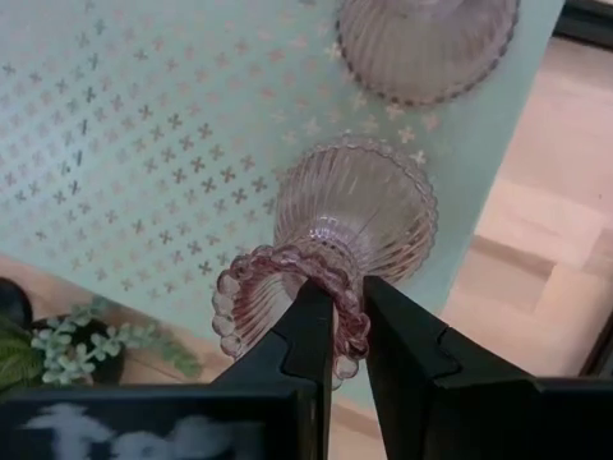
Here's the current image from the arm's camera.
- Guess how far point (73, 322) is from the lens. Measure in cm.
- approx. 34.2 cm
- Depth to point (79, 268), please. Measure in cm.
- approx. 22.7 cm
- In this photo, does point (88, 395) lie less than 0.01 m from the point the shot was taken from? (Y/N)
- N
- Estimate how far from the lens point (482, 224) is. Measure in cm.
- approx. 29.9 cm
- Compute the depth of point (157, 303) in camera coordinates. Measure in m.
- approx. 0.219 m
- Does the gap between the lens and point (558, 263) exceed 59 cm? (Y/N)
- N
